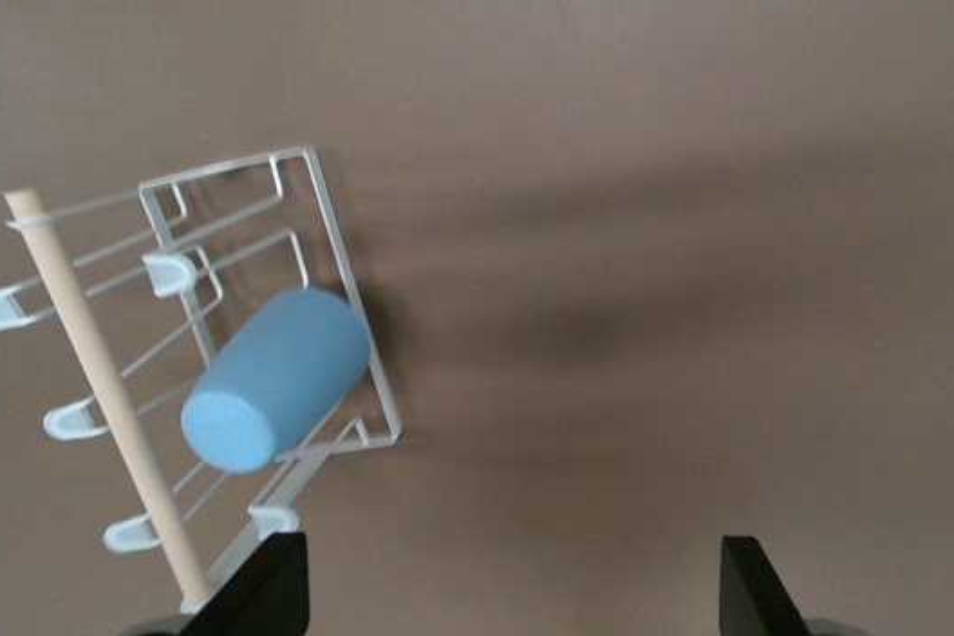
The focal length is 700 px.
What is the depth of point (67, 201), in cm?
50.3
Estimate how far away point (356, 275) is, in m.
0.499
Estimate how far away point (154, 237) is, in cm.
50.4
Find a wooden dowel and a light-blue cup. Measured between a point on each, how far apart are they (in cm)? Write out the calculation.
Wooden dowel: pixel (53, 264), depth: about 33.2 cm
Light-blue cup: pixel (297, 356), depth: about 40.6 cm
Gap in the image plane: about 10.4 cm
Depth gap = 40.6 - 33.2 = 7.4 cm
Straight-line distance = sqrt(gap in the image plane^2 + depth gap^2) = sqrt(10.4^2 + 7.4^2) = 12.8 cm
